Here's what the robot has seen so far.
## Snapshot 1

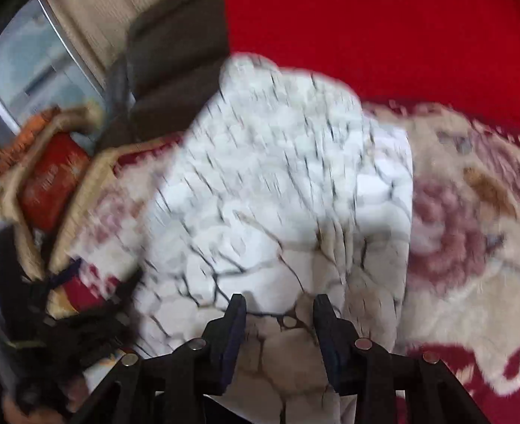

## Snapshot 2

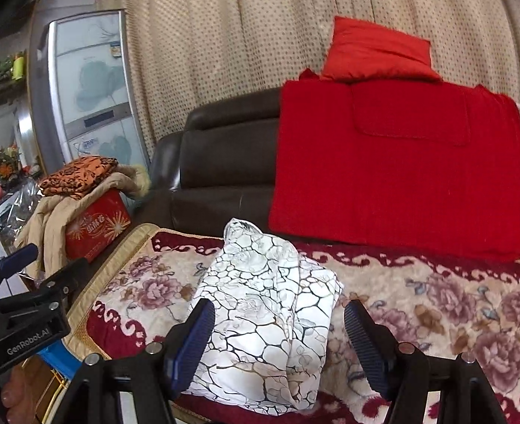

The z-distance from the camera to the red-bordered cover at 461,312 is 306 millimeters.
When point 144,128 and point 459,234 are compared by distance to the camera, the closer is point 459,234.
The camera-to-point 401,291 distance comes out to 407 millimeters.
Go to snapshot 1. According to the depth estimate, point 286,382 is 97 millimeters from the camera.
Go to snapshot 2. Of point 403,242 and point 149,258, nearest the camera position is point 403,242.
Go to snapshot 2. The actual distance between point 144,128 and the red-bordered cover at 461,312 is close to 1417 millimeters.
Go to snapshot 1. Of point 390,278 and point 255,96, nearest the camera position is point 390,278.
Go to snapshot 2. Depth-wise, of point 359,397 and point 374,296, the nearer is point 359,397.
